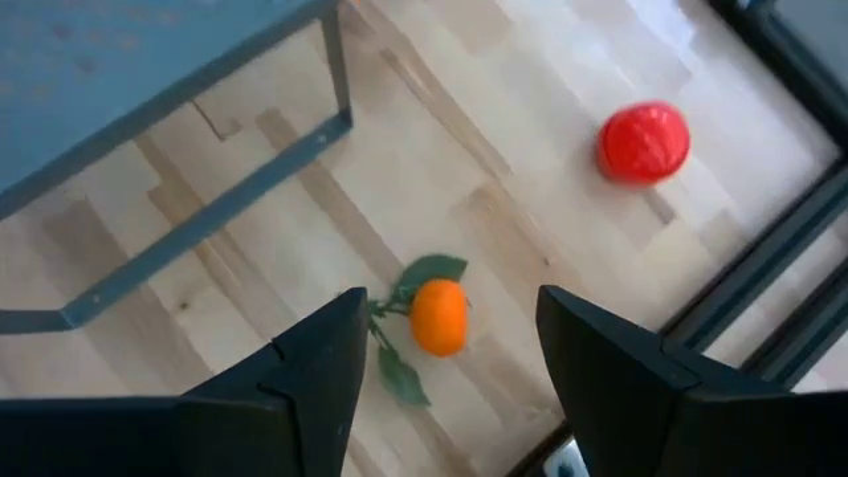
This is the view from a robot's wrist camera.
Operator: how far away is the green leaf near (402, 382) from the gripper's fingertips in x, y and z? use m and camera axes x forward, y right, z down, measuring from the fingertips.
Robot: 0.159, -0.023, 0.073
Operator: How would the fingertips need to move, in m along the camera axes x forward, y right, z down, to reach the red ball? Give x, y, z.
Robot: 0.161, 0.129, -0.079
